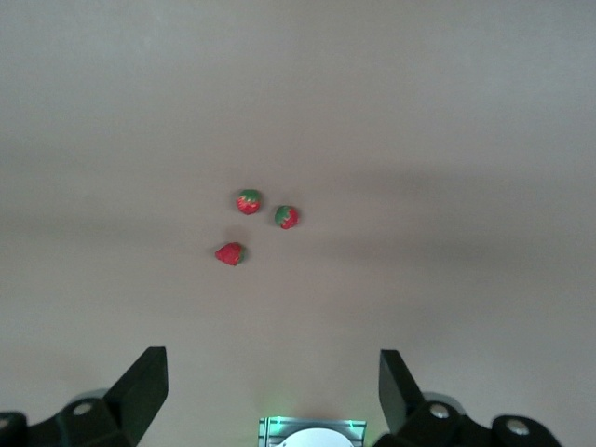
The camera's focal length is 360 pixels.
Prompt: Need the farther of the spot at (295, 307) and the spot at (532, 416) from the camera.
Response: The spot at (532, 416)

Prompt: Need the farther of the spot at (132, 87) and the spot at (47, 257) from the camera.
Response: The spot at (47, 257)

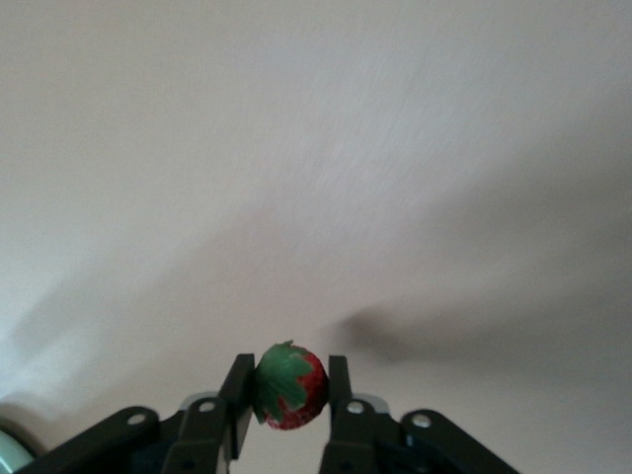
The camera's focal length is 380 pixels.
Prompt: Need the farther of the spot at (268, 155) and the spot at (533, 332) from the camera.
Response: The spot at (268, 155)

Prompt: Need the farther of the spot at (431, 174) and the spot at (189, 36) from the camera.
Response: The spot at (189, 36)

